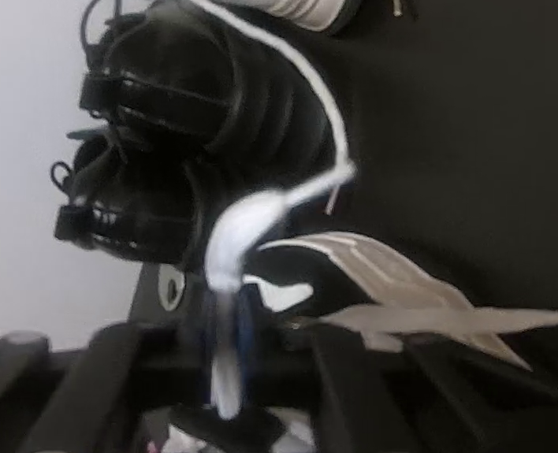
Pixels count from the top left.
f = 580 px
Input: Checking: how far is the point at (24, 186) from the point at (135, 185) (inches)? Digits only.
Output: 9.9
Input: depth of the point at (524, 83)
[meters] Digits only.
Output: 0.232
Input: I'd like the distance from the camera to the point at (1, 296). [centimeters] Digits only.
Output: 59.1
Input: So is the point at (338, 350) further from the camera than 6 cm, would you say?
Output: Yes.
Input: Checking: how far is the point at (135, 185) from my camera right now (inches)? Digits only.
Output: 14.2
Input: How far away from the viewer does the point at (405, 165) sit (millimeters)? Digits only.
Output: 295
